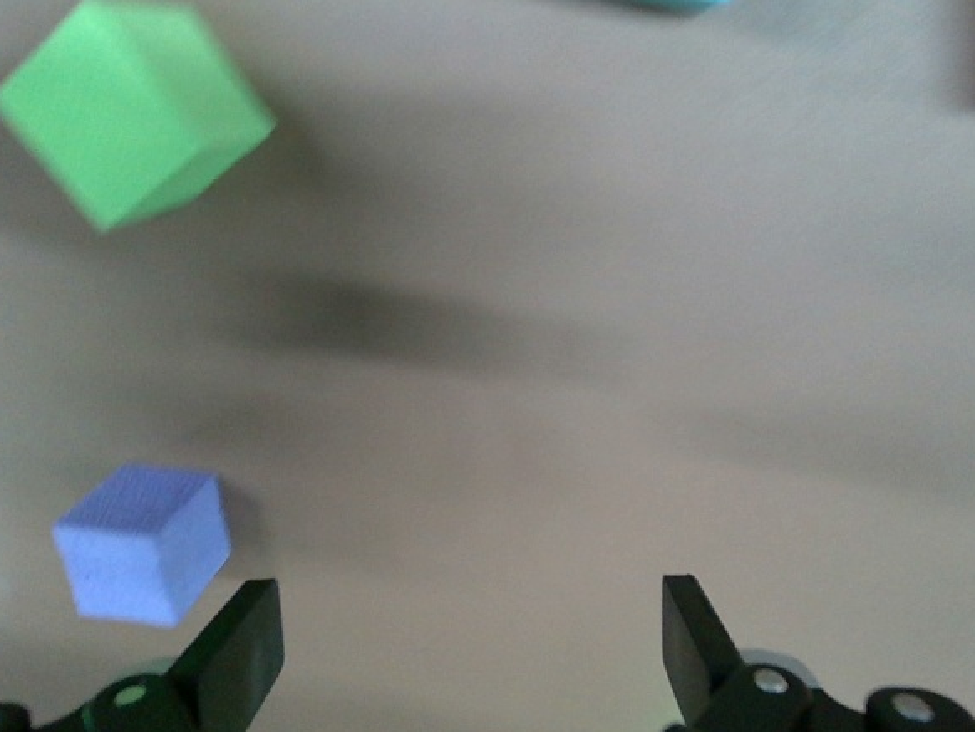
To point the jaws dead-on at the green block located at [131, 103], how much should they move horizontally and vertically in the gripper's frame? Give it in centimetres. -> left 13.1 centimetres, up 14.1 centimetres
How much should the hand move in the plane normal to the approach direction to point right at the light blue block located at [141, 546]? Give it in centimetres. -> left 17.6 centimetres, down 5.7 centimetres
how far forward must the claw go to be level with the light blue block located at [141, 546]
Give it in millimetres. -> about 155 millimetres
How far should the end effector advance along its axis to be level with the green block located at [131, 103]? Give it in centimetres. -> about 9.2 centimetres
